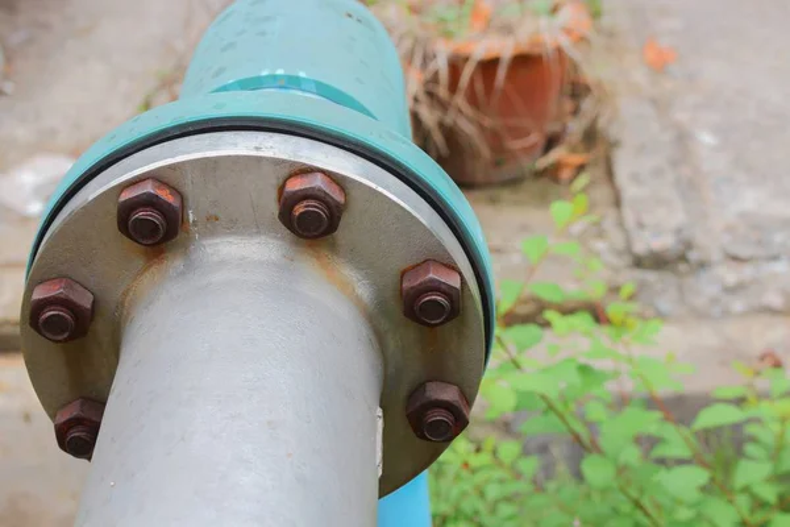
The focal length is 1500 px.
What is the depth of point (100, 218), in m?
0.69
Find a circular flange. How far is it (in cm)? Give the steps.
Position in the image: (252, 211)
Edges: (46, 235), (477, 298)
Size in the image = √((477 - 46)² + (298 - 235)²) = 436 px
Physical size ≈ 20.4 cm
Depth = focal length · physical size / size in the image = 1500 · 20.4 / 436 = 70.2 cm
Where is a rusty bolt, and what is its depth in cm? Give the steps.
Position in the image: (149, 212)
Edges: (119, 198), (179, 225)
Size in the image = √((179 - 119)² + (225 - 198)²) = 66 px
Physical size ≈ 3.0 cm
Depth = focal length · physical size / size in the image = 1500 · 3.0 / 66 = 68.2 cm
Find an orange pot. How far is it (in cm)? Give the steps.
Position in the image: (504, 116)
Edges: (462, 183), (554, 50)
Size in the image = √((554 - 462)² + (183 - 50)²) = 162 px
Physical size ≈ 21.3 cm
Depth = focal length · physical size / size in the image = 1500 · 21.3 / 162 = 197.2 cm
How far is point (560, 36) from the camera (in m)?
1.95
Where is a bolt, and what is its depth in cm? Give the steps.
Position in the image: (311, 206)
Edges: (310, 239), (312, 173)
Size in the image = √((312 - 310)² + (239 - 173)²) = 66 px
Physical size ≈ 3.0 cm
Depth = focal length · physical size / size in the image = 1500 · 3.0 / 66 = 68.2 cm
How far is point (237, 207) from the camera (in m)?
0.69
